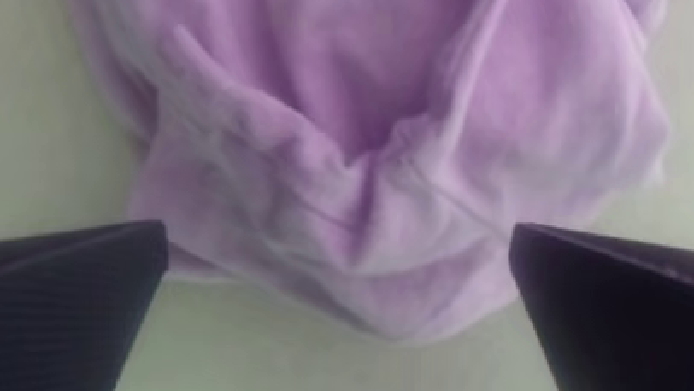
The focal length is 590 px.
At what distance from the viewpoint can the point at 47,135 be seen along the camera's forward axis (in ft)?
0.657

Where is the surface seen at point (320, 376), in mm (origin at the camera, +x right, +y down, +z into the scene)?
(-9, 67, 209)

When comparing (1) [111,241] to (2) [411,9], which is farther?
(2) [411,9]

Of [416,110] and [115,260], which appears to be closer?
[115,260]

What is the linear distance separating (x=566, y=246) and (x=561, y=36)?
0.047 m

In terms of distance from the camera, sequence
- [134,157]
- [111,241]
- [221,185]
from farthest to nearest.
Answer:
[134,157] > [221,185] > [111,241]

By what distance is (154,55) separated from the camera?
0.132 meters

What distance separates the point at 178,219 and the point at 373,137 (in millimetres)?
64

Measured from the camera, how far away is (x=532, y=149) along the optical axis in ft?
0.391

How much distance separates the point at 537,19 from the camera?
111 mm

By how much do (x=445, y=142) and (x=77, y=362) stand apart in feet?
0.246

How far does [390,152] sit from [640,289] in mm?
56

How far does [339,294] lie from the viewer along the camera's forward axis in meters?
0.142

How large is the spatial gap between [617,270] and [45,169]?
200 millimetres

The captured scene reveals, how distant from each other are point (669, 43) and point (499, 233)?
0.087m

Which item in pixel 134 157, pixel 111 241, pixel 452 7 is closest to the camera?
pixel 111 241

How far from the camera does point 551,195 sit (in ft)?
0.426

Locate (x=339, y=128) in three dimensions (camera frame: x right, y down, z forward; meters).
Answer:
(-0.002, -0.014, 0.120)

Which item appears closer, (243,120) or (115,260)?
(115,260)

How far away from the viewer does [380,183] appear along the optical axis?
0.113m

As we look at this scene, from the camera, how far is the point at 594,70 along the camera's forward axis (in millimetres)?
113

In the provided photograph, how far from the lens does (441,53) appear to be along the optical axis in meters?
0.108

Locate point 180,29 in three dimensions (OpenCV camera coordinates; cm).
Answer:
(-3.8, -3.7, 12.6)
